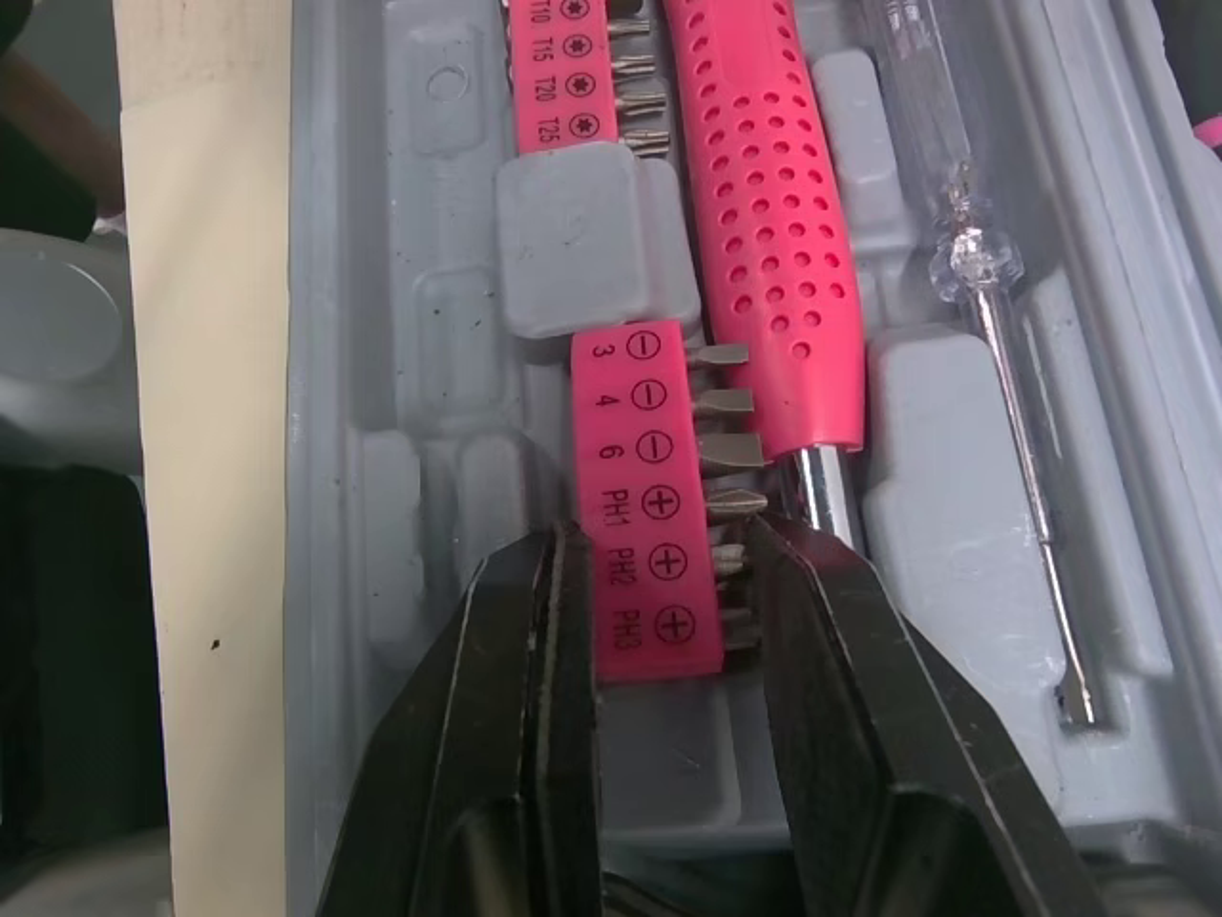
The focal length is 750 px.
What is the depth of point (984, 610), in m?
0.098
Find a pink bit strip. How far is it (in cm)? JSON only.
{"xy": [640, 497], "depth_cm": 9.8}
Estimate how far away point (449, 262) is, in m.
0.124
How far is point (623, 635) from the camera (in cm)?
9.4
